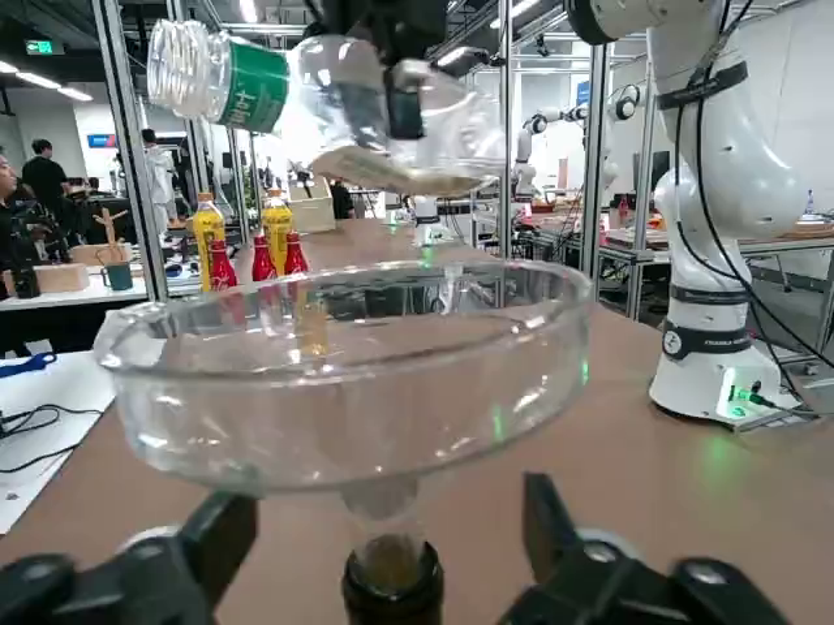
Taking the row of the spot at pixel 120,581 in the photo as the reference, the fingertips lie above it.
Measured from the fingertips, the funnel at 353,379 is 8 centimetres away.
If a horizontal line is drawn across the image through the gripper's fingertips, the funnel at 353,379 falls above it.
